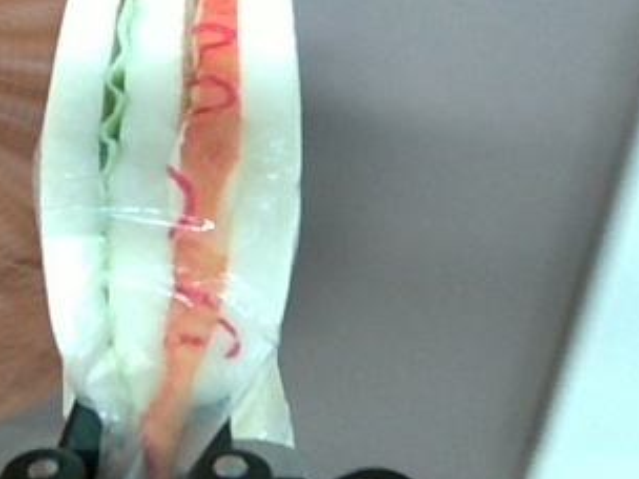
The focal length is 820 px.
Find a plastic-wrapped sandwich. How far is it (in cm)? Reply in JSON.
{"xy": [171, 118], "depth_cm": 15.2}
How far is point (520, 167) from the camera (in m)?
0.34
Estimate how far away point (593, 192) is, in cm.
34.3
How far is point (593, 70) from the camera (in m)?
0.33
